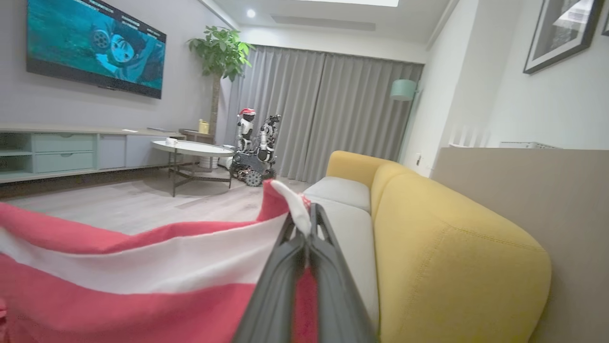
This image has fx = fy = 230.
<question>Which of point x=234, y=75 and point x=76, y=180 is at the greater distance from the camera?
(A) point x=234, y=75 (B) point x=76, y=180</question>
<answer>(A) point x=234, y=75</answer>
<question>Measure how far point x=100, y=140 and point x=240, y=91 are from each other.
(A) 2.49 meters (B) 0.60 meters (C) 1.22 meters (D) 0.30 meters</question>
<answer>(A) 2.49 meters</answer>
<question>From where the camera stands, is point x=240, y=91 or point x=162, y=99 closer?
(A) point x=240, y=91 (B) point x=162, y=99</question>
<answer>(B) point x=162, y=99</answer>
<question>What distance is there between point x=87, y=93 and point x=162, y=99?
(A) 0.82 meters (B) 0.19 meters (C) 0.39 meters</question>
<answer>(A) 0.82 meters</answer>
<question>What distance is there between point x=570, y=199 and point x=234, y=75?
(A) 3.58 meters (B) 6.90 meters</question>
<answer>(A) 3.58 meters</answer>
